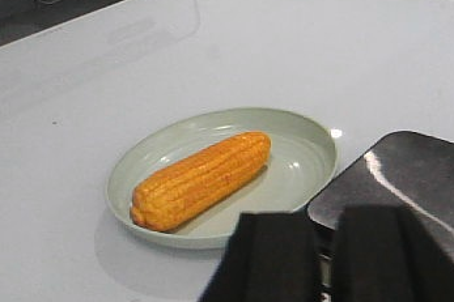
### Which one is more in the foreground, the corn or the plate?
the corn

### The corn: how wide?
about 4.3 cm

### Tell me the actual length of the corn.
about 13.0 cm

